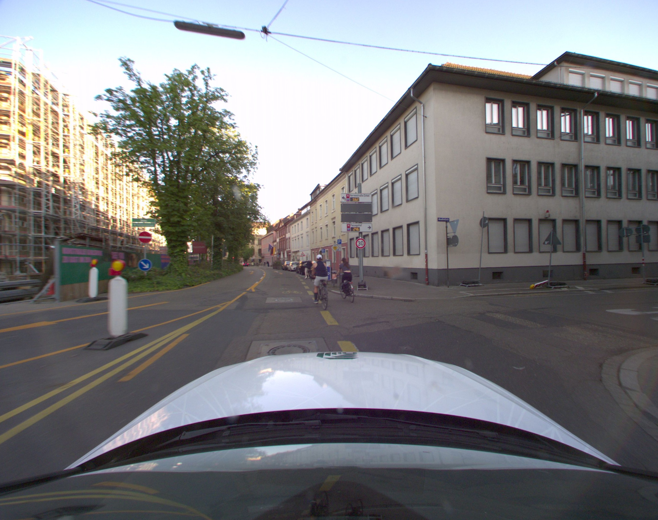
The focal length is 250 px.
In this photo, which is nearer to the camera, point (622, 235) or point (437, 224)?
point (437, 224)

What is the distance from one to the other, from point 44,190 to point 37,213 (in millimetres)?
2199

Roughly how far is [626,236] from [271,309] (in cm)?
2120

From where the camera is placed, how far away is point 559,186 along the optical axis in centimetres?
1520

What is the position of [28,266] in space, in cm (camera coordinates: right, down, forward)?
(-2574, 63, 2078)

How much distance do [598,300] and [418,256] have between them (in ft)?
25.5

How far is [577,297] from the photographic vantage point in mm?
9442

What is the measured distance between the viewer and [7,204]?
70.6 feet

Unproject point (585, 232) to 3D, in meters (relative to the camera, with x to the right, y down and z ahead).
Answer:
(15.82, -1.59, 15.44)

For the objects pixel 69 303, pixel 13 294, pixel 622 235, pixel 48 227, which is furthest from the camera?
pixel 48 227

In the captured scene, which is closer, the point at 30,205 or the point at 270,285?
the point at 270,285

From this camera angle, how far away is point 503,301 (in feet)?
28.9

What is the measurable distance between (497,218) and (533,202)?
2.69 m

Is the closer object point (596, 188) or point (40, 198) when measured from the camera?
point (596, 188)

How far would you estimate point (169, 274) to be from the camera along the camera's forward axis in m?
13.7

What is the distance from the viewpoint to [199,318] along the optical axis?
21.0 feet

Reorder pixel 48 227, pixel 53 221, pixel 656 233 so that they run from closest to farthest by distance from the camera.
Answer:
pixel 656 233 → pixel 53 221 → pixel 48 227

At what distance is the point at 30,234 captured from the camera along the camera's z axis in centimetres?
2125

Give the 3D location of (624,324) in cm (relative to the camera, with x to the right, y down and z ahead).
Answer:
(667, 149, 564)

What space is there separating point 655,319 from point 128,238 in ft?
193

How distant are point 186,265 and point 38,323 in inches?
363

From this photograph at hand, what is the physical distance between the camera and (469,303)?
28.2ft

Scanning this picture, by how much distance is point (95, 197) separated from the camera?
32146 mm
